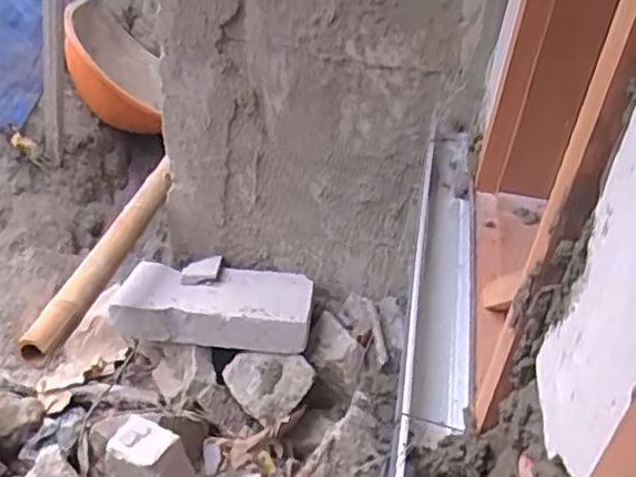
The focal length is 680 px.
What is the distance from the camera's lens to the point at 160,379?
1305 mm

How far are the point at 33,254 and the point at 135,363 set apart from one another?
315mm

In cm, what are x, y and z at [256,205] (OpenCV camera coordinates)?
(-12.0, -6.4, 133.3)

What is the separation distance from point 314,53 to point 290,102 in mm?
99

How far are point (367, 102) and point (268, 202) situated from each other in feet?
0.940

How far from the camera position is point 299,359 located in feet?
4.169

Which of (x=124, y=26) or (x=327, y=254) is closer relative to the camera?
(x=327, y=254)

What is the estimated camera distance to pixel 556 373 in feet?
1.618

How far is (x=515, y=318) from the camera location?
558 millimetres

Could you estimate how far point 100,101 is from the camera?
4.839 ft

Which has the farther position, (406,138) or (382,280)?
(382,280)

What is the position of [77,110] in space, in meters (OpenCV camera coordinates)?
(-0.532, -0.283, 1.481)

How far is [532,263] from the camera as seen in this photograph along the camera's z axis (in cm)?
52.7

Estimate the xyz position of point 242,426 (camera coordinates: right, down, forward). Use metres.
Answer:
(-0.142, 0.354, 1.276)

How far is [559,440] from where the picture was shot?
45.9 cm

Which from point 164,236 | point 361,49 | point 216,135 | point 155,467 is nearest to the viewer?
point 155,467

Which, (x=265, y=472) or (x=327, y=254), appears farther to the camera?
(x=327, y=254)

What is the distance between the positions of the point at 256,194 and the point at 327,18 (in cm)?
37.7

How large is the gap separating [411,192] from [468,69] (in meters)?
0.257

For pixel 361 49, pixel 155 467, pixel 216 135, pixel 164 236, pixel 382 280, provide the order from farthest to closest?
pixel 164 236, pixel 382 280, pixel 216 135, pixel 361 49, pixel 155 467

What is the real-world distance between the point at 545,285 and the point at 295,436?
2.844ft

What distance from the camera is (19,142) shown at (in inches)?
54.47

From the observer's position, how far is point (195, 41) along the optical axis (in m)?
1.126
